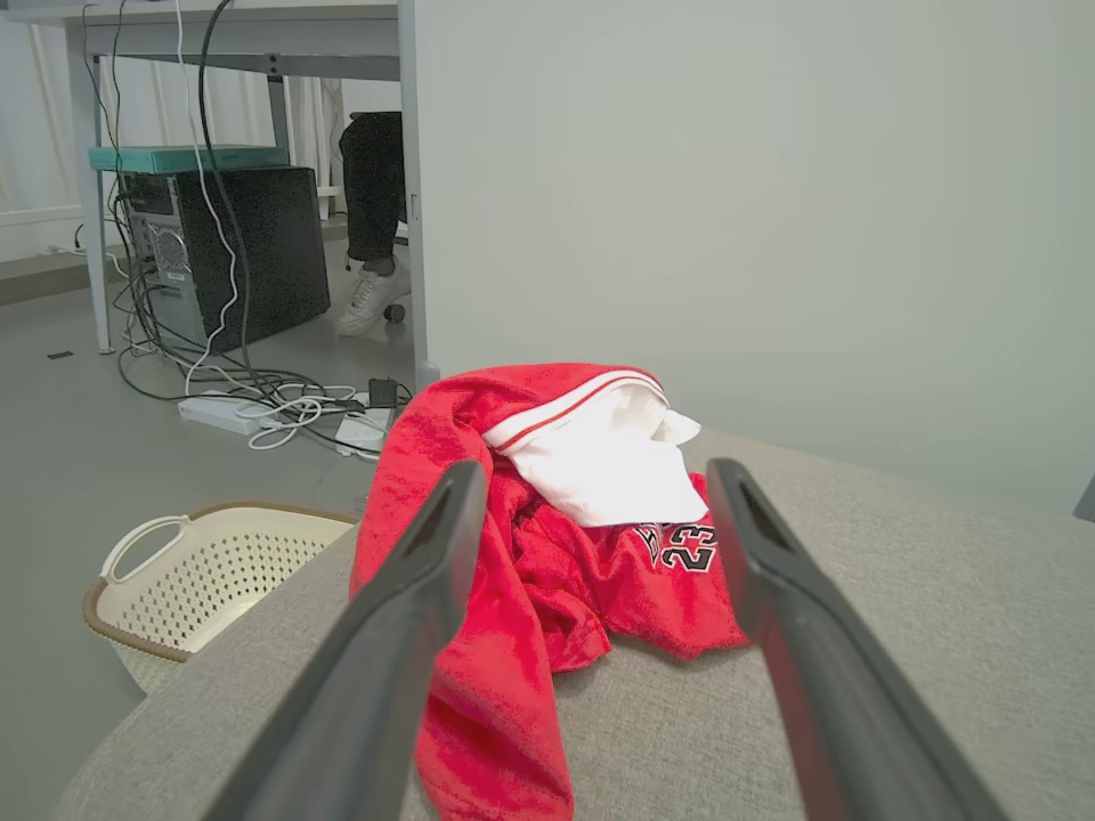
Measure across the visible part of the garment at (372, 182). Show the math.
Real size ~ 40.5 cm
Edges: (369, 112), (377, 259)
Size in pixels = sqrt((377 - 369)**2 + (259 - 112)**2) = 147 px
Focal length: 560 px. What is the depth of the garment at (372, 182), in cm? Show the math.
Depth = focal length * real size / size in pixels = 560 * 40.5 / 147 = 154.3 cm
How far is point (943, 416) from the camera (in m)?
0.701
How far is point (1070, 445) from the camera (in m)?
0.665
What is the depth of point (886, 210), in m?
0.633
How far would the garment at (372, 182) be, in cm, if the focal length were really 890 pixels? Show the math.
Depth = focal length * real size / size in pixels = 890 * 40.5 / 147 = 245.2 cm
